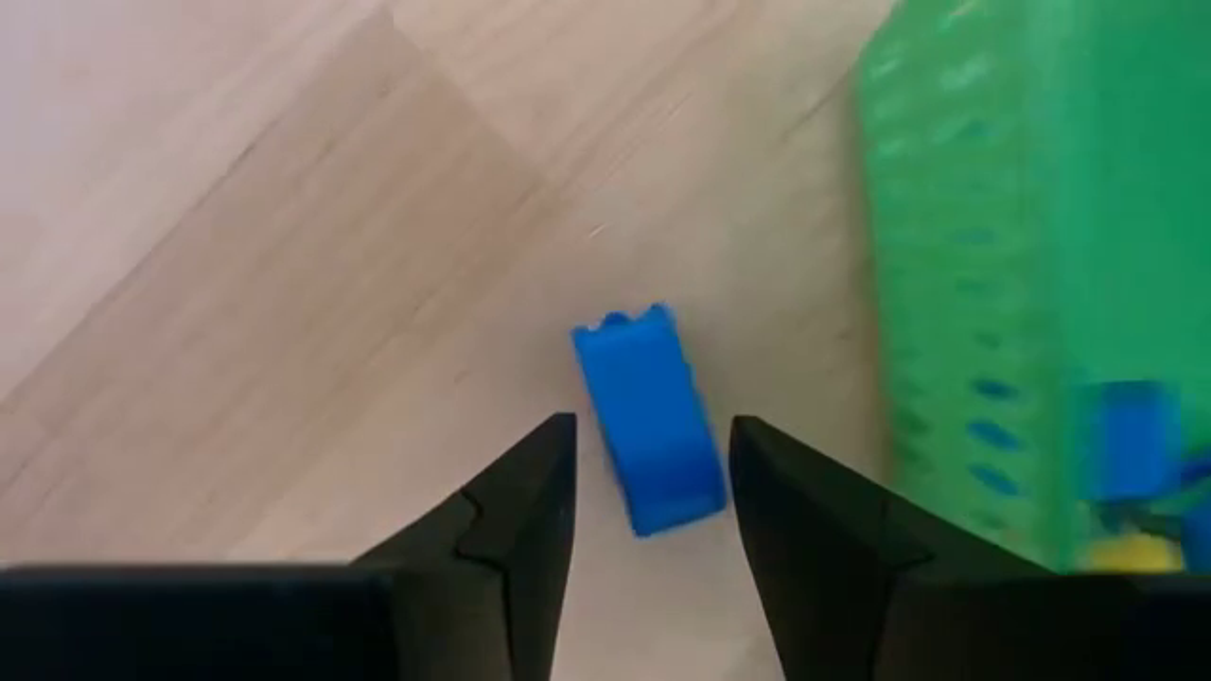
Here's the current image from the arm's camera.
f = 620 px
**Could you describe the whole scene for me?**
Two black gripper fingers reach in from the bottom of the view, on either side of a blue block lying on light wood. On the right is a green container with slots in its side and some blurry blue and yellow things inside.

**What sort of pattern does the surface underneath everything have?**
It has a pale wood grain with streaks and seams running diagonally.

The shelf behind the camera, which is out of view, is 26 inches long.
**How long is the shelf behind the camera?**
26 inches

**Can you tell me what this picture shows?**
A blue block sits on a pale wooden surface between two black gripper fingers, with a green container off to the right.

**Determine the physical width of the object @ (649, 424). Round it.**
approximately 2cm

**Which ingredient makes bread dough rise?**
Yeast

